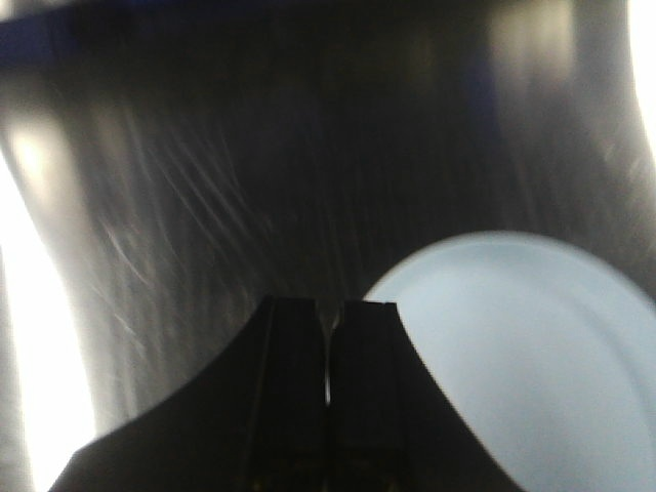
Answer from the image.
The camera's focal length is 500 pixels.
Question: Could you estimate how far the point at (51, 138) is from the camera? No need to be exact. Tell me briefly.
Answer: About 282 millimetres from the camera.

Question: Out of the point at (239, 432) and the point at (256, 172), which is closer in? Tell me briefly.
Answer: It's the point at (239, 432).

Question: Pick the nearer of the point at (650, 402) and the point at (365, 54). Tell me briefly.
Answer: The point at (650, 402) sits closer.

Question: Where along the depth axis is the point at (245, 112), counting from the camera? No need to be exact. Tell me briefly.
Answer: Its depth is about 286 millimetres.

